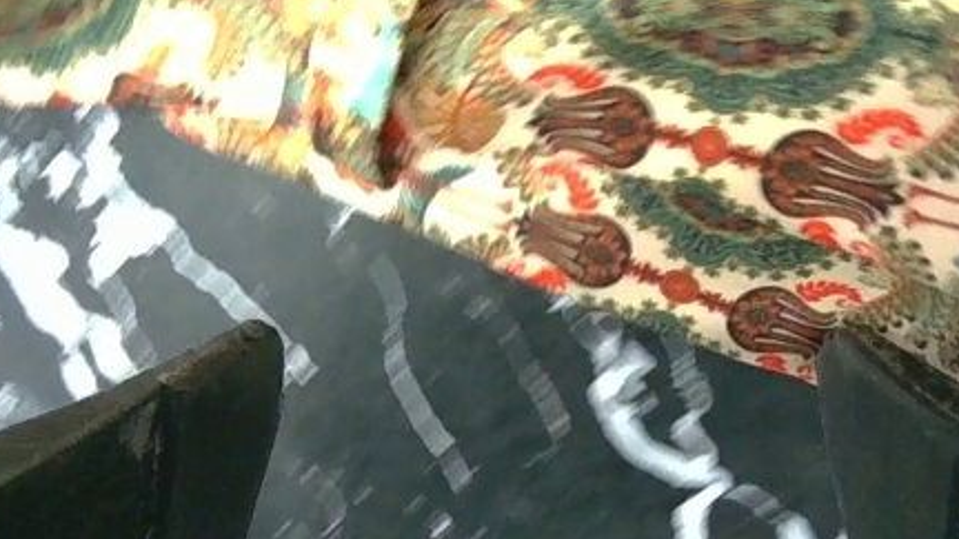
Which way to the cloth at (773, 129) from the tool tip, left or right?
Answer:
right
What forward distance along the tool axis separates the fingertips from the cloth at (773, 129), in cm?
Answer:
1.2
